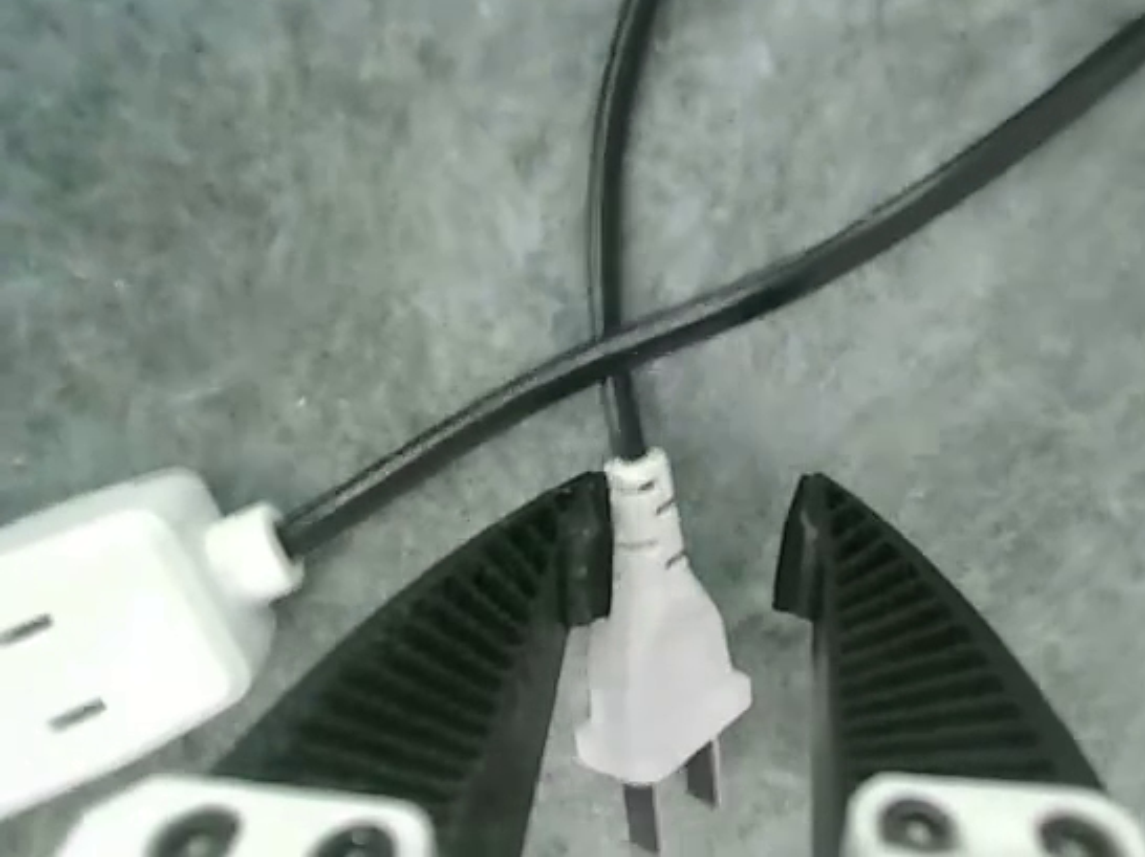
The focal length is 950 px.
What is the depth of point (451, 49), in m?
0.12
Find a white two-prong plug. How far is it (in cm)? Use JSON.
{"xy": [657, 661], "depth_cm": 13.0}
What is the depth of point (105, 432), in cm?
13.3
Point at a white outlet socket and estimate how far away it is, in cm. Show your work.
Location: (107, 635)
Edge pixels: (67, 501), (172, 738)
Size in pixels = √((172 - 67)² + (738 - 501)²) = 259 px
Real size ≈ 3.4 cm
Depth = focal length · real size / size in pixels = 950 · 3.4 / 259 = 12.5 cm
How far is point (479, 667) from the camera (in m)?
0.09
